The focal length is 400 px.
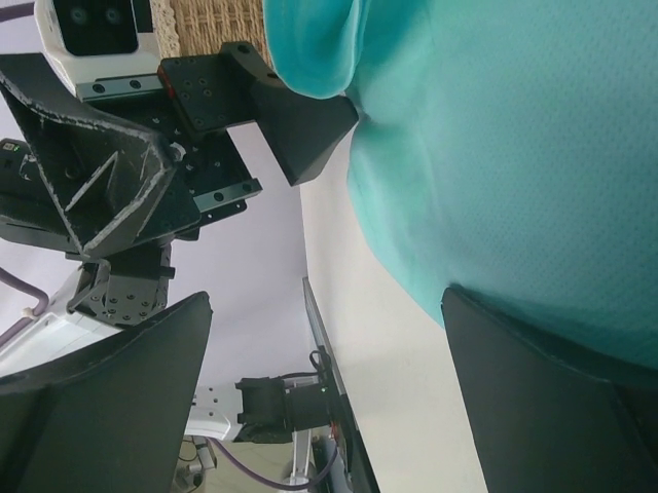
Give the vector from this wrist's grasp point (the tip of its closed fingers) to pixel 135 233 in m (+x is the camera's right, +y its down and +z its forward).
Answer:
(-0.084, -0.026, 0.026)

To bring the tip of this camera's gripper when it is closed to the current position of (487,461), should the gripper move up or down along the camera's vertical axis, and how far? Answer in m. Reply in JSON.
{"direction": "down", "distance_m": 0.041}

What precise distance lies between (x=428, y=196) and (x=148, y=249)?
0.773ft

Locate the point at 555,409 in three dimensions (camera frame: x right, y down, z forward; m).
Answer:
(0.044, 0.030, 0.077)

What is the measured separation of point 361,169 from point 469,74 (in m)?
0.100

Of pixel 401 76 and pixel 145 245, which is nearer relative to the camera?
pixel 401 76

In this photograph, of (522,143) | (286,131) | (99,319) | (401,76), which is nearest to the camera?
(522,143)

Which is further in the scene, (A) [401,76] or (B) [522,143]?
(A) [401,76]

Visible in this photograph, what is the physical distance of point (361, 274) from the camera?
0.331 m

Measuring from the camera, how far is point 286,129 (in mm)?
229

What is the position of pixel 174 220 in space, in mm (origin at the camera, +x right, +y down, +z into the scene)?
(-79, -16, 203)

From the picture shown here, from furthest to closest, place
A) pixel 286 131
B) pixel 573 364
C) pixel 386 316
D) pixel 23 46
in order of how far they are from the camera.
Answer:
pixel 23 46
pixel 386 316
pixel 286 131
pixel 573 364

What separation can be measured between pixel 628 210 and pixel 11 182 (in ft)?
0.994

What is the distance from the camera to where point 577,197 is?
0.276ft

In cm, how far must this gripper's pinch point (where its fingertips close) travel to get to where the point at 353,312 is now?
24.4

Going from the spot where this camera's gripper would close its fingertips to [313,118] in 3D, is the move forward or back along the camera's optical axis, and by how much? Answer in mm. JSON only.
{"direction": "forward", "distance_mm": 62}

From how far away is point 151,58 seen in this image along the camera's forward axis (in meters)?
0.247

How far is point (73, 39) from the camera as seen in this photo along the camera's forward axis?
8.75 inches

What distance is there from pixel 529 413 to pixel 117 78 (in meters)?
0.257

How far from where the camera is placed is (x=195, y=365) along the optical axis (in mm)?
132

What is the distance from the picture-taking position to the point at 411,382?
0.242 m

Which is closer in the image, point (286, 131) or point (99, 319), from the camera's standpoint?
point (286, 131)

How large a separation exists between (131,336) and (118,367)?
16 mm

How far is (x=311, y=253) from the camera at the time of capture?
68.9 centimetres

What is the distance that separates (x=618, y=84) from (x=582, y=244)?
1.26 inches

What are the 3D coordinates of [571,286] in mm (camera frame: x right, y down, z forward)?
(55, 8, 91)

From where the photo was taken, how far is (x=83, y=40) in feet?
0.739
